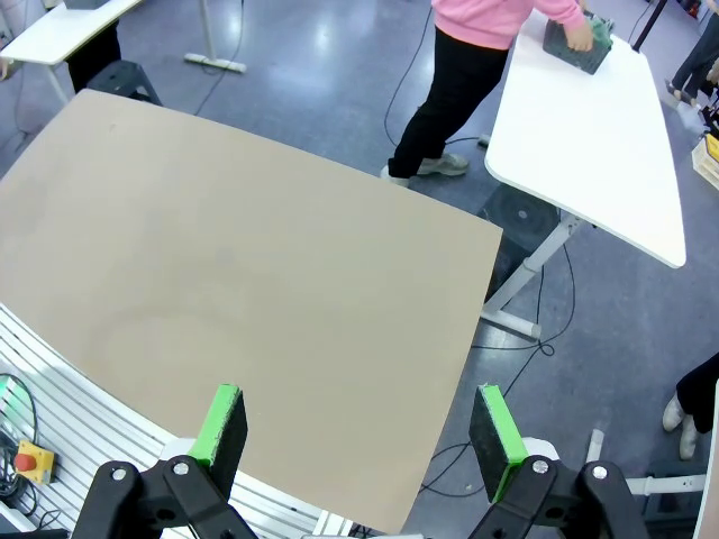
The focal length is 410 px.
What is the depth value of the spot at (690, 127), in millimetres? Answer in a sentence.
The z-distance from the camera to the spot at (690, 127) is 2530 mm.
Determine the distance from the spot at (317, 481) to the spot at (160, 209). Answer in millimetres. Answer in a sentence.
The distance from the spot at (317, 481) to the spot at (160, 209) is 585 mm.
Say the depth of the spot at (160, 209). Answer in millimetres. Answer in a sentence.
The range from the camera to the spot at (160, 209) is 739 mm.
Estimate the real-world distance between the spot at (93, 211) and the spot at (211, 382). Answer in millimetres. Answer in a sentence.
Measured in 3D, the distance from the spot at (93, 211) to the spot at (211, 382) is 465 mm.
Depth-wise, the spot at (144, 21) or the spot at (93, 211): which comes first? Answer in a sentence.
Of the spot at (144, 21) and the spot at (93, 211), the camera is closer to the spot at (93, 211).
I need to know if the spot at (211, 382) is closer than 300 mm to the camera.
no
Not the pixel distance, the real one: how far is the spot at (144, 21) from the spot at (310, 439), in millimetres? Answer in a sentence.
The spot at (144, 21) and the spot at (310, 439) sit about 3515 mm from each other.
